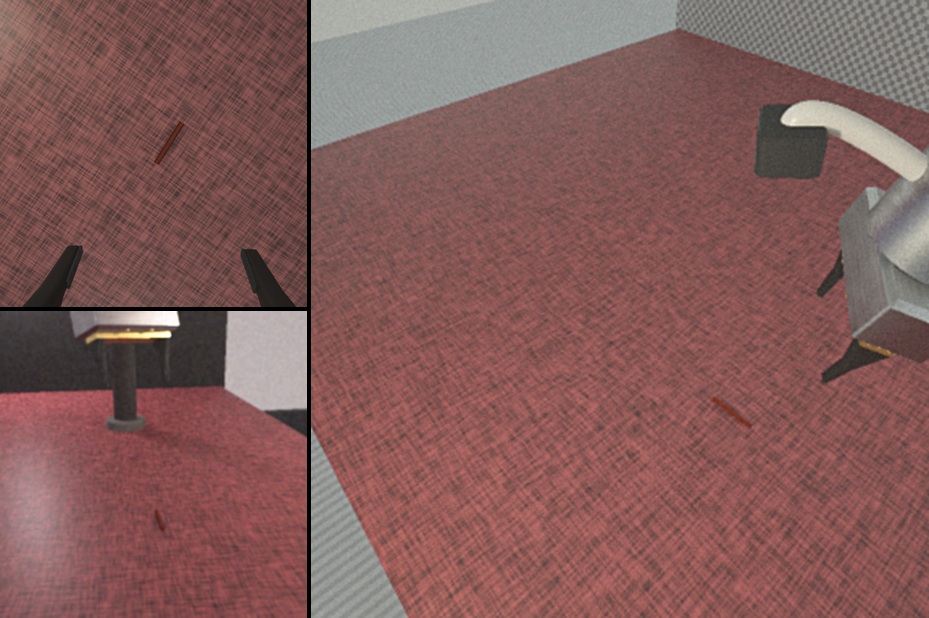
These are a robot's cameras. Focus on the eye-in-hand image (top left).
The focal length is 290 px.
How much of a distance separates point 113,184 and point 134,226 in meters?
0.050

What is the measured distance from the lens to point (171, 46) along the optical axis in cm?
28.8

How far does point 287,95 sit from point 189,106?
9.8 cm

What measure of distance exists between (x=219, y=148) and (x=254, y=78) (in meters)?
0.077

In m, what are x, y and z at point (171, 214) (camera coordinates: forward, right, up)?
(0.304, 0.019, -0.064)

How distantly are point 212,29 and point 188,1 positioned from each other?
0.035 m

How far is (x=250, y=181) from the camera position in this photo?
11.81 inches

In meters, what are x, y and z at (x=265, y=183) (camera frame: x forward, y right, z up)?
(0.300, 0.116, -0.031)

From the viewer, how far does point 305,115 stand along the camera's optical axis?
29.3cm

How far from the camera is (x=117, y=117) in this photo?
0.968 feet

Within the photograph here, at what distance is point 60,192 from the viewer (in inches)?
11.94

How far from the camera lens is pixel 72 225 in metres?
0.307

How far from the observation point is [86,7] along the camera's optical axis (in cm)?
28.5

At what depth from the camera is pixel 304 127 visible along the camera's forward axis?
29.4 centimetres

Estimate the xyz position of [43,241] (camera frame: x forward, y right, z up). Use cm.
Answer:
(30.9, -11.6, -9.3)

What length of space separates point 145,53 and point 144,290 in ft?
0.813

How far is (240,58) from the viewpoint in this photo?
288 mm
